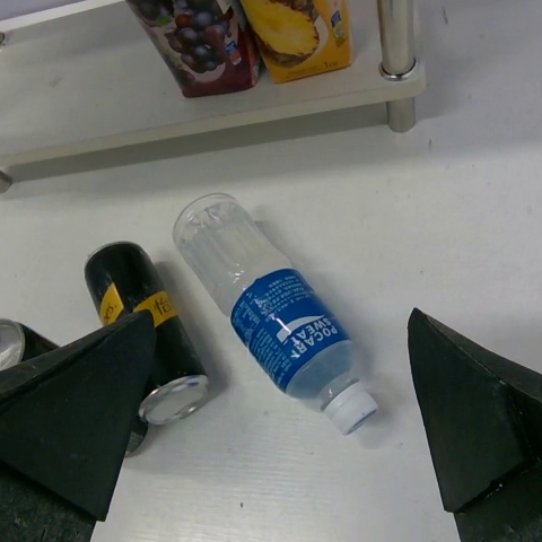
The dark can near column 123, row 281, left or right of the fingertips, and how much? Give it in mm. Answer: 131 millimeters to the left
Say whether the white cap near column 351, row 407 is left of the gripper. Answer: No
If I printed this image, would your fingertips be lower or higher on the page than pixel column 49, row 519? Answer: Higher
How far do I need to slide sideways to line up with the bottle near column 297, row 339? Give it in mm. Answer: 7 millimeters to the right
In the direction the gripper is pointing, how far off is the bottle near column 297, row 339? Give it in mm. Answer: 67 millimeters
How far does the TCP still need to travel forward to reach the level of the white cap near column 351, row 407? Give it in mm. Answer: 31 millimeters
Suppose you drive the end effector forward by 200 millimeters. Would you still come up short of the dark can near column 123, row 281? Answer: No
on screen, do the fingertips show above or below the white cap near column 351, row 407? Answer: Above
